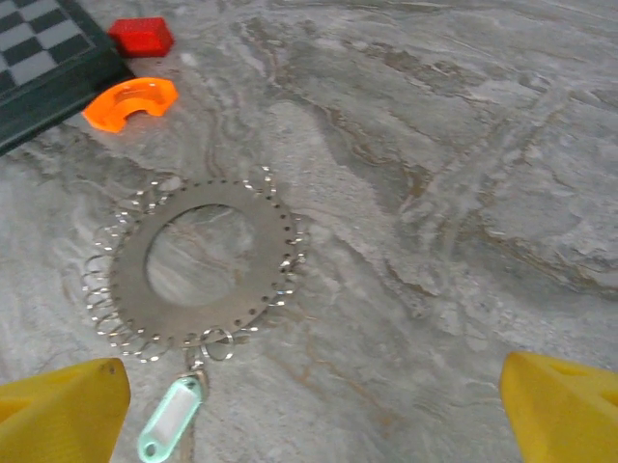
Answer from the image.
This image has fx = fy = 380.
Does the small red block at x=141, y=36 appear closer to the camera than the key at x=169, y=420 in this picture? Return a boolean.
false
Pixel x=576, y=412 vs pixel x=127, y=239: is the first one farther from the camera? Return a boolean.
false
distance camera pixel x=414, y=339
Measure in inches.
roughly 8.8 inches
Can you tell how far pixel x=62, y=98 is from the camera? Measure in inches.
roughly 14.7 inches
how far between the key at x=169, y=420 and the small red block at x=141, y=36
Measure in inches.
roughly 15.1 inches
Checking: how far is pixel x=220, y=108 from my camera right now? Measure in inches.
roughly 14.2 inches
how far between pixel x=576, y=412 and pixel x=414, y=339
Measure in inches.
roughly 6.3 inches
